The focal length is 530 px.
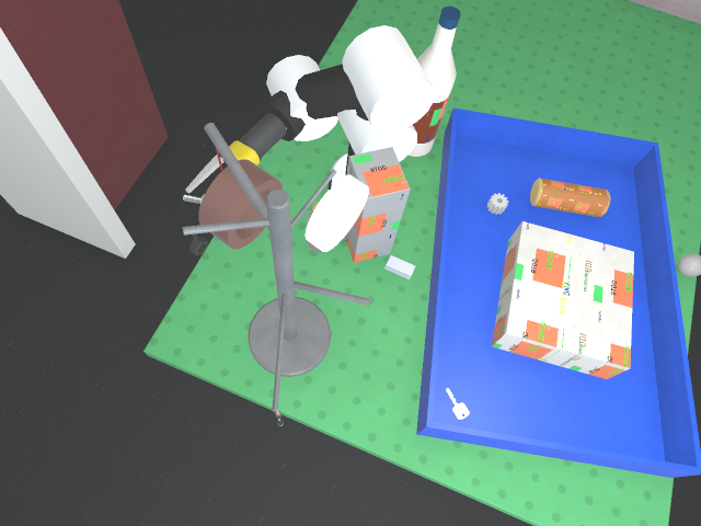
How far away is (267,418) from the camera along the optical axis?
170.0 cm

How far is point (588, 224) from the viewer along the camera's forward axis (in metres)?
1.005

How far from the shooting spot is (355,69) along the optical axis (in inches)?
29.23

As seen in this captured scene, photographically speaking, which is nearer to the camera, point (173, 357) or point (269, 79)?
point (173, 357)

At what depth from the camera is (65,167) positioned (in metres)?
1.415

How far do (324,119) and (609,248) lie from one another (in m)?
0.538

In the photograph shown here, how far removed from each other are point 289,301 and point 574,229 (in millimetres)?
597

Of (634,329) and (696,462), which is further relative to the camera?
(634,329)

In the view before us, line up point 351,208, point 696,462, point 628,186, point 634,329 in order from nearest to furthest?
point 351,208 < point 696,462 < point 634,329 < point 628,186

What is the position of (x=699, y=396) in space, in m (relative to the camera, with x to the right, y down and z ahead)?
(1.221, 0.466, 1.842)

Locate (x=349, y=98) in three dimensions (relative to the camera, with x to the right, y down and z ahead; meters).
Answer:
(-0.001, -0.246, 0.786)

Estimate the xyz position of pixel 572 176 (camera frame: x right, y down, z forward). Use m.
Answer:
(0.443, -0.172, 1.051)

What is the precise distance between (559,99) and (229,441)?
1.344m

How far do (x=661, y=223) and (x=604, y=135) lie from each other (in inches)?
7.81

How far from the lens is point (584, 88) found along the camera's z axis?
1.165 metres

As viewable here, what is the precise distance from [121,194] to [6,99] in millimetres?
803

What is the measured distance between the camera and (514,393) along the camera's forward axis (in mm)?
851

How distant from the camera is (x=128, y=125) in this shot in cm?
186.3

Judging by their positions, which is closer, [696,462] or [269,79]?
[696,462]

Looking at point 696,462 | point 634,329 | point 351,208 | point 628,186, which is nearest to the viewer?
point 351,208

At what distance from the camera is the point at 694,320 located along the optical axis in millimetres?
1969

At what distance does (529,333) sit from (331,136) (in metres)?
0.536

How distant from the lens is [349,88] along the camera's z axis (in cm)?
77.4
